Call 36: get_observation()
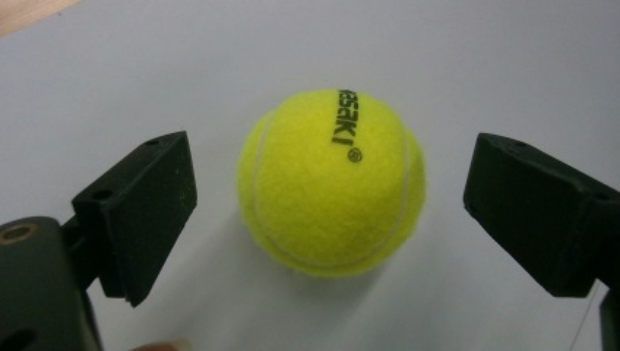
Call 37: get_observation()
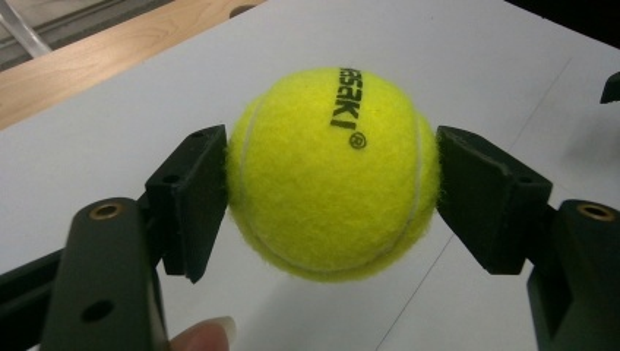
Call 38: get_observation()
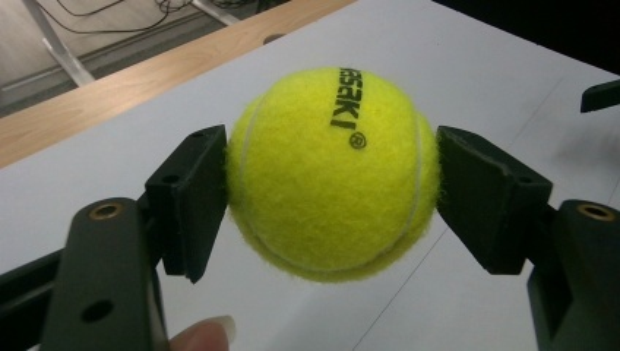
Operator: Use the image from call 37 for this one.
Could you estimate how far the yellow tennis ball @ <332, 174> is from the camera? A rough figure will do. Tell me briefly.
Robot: About 9 centimeters from the camera.
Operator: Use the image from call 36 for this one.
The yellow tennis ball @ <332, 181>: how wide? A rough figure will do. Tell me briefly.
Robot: Around 6 centimeters across.
